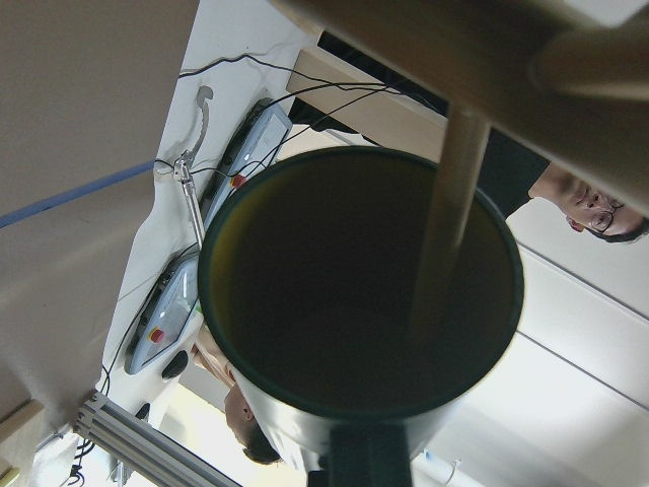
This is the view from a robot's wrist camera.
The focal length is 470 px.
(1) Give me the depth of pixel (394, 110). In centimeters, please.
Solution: 99.2 centimeters
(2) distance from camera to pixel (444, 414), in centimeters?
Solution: 9.5 centimeters
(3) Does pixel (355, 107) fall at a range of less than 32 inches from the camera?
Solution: no
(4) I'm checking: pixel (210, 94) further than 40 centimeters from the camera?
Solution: yes
